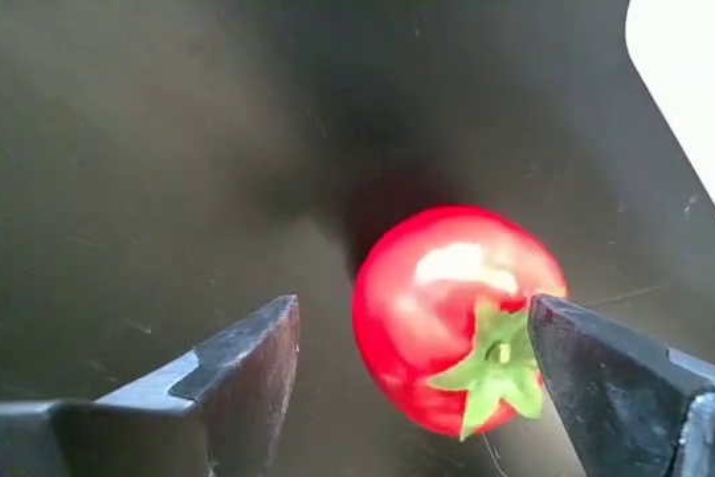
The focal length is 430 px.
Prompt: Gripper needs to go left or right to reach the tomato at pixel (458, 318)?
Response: right

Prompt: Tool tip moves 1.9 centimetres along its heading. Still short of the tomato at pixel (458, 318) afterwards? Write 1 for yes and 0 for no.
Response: 0

